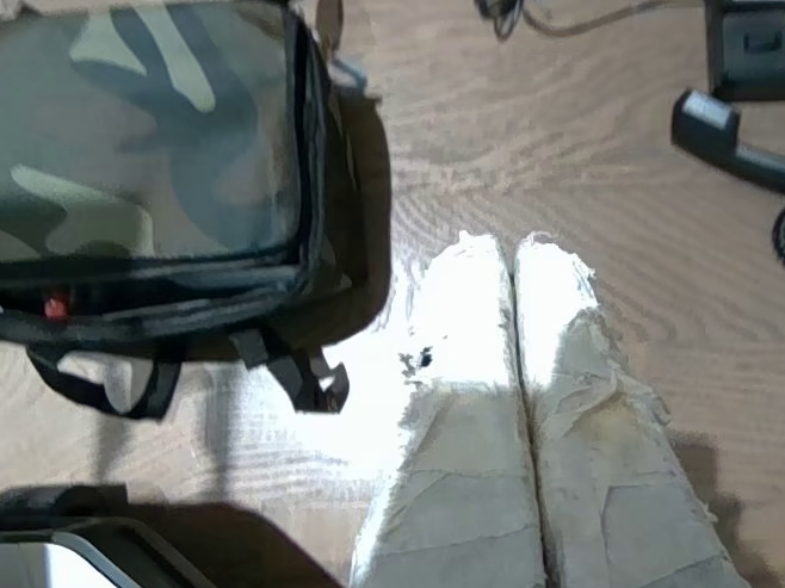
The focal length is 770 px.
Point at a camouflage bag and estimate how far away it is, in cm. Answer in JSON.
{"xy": [90, 153], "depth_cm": 51.4}
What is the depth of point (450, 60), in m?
0.693
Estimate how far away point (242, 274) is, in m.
0.509
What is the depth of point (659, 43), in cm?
68.6
